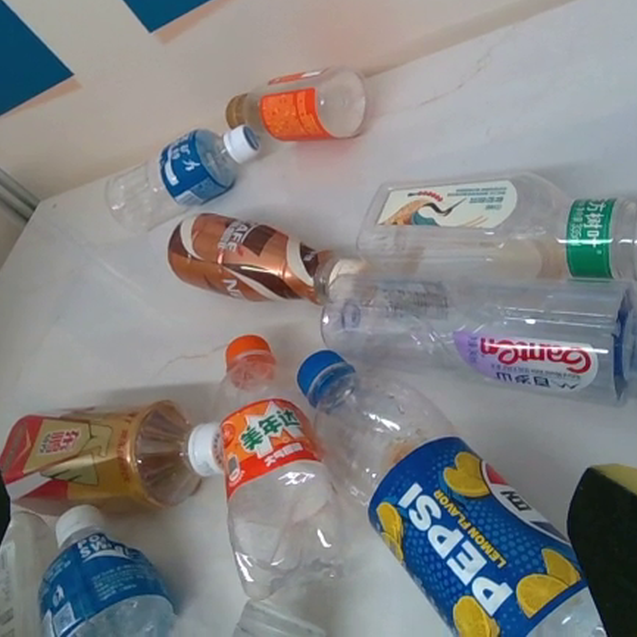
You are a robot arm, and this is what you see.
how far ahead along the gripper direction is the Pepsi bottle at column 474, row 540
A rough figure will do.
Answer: approximately 8 cm
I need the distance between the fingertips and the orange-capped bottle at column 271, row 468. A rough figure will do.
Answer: approximately 20 cm
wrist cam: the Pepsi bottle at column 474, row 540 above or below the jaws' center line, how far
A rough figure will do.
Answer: 11 cm down
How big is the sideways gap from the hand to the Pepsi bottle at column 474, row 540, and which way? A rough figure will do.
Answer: 7 cm to the right
